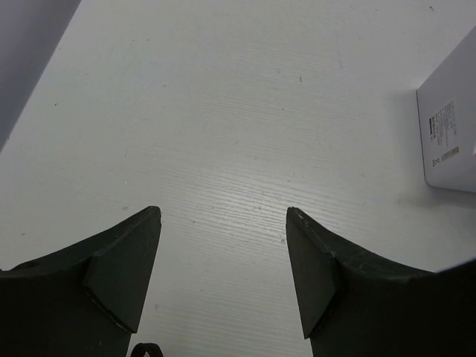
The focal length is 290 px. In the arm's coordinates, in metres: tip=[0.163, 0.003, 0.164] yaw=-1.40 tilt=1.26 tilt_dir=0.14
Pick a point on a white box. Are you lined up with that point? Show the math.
White box: at (450, 142)
Where the gripper would land, going straight down: (213, 254)
Gap right in the picture ≈ 0.241 m
Gap up in the picture ≈ 0.111 m
Picture right, in the arm's axes = (cos(yaw), sin(yaw)) = (cos(-1.40), sin(-1.40)) = (0.170, -0.985)
Picture up, in the arm's axes = (-sin(yaw), cos(yaw)) = (0.985, 0.170)
Move = gap right × picture right + gap up × picture up = 0.241 × (0.170, -0.985) + 0.111 × (0.985, 0.170) = (0.150, -0.219) m
Target = tip + move = (0.163, 0.003) + (0.150, -0.219) = (0.313, -0.216) m
Length of the move = √(0.150² + (-0.219)²) = 0.265 m
Lined up (within 0.02 m)? 0.265 ≥ 0.02, so no
